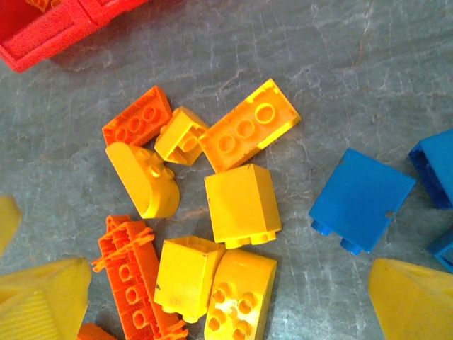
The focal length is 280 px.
<question>If the gripper moved right, as seen from its wrist camera, would that carry it toward the orange brick at <136, 117>?</question>
<answer>No.</answer>
<question>To drag a selection box from the center of the orange brick at <136, 117> to the center of the blue brick at <361, 199> in top-origin pixel coordinates, would the y displacement be negative or positive?</question>
<answer>Positive.</answer>
<question>From the camera's viewpoint, on which side of the orange brick at <136, 117> is the blue brick at <361, 199> located: left or right?</question>
<answer>Right.</answer>
